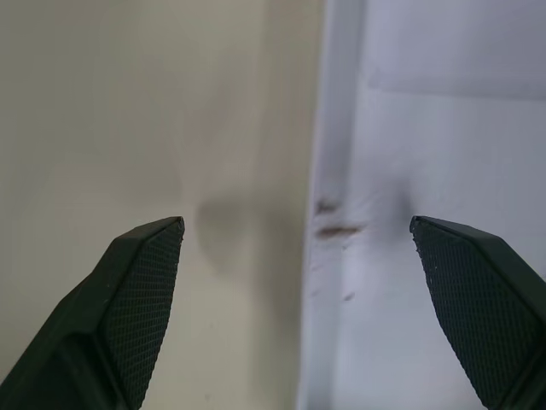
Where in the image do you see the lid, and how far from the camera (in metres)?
(426, 171), 0.105 metres

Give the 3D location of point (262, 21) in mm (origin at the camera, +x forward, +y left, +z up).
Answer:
(104, 2, 57)

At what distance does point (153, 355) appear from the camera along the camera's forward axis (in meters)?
0.073

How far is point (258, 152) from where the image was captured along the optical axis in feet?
0.356

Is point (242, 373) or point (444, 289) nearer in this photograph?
point (444, 289)

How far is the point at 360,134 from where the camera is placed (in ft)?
0.345

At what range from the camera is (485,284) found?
69mm

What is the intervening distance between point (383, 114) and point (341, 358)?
0.263ft

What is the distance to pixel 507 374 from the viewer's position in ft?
0.202

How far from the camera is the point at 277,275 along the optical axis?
0.111 m

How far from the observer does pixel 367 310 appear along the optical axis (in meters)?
0.109

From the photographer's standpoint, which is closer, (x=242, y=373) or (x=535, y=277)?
(x=535, y=277)

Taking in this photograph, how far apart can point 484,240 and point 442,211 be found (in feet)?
0.108

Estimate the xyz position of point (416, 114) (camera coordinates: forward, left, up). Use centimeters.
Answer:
(10.4, -4.6, 2.8)

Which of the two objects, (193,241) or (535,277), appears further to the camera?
(193,241)

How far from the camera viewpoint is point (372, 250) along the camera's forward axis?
0.107 m

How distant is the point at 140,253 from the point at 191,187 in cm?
4.3

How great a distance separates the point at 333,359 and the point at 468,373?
0.153ft
